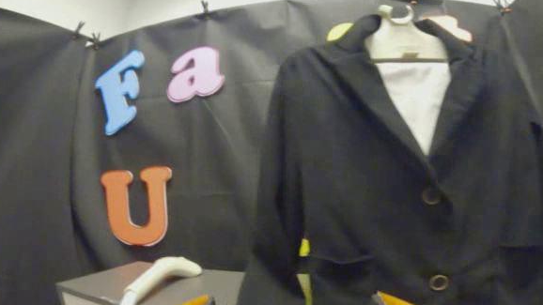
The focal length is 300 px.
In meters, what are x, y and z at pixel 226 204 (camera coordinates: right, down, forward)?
(-0.136, 0.176, 0.897)

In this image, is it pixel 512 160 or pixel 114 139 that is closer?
pixel 512 160

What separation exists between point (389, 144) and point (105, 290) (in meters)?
0.56

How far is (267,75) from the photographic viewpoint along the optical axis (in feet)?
3.08

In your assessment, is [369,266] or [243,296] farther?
[243,296]

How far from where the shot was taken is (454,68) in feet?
1.28

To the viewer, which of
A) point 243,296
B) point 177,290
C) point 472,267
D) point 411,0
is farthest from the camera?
point 411,0

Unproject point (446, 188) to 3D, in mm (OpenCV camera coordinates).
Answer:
(224, 48, 339)

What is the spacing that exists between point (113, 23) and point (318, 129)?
151.5 centimetres

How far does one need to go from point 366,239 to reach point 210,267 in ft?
2.23

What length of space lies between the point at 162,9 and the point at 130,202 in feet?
3.61

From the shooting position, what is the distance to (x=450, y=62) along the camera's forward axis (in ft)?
1.33

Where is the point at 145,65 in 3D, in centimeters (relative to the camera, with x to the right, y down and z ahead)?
(-48.9, -39.4, 105.3)

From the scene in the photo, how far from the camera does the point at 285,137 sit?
0.46 meters

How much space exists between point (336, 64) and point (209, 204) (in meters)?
0.65

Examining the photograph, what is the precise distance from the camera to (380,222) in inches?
13.51

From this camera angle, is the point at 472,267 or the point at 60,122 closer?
the point at 472,267

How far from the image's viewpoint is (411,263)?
1.038 ft

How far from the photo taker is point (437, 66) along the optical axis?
1.357 feet

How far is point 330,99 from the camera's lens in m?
0.42

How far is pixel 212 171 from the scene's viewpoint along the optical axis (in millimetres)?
925

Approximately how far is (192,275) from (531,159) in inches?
27.49

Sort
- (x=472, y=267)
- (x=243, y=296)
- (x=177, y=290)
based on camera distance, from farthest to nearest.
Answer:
(x=177, y=290), (x=243, y=296), (x=472, y=267)
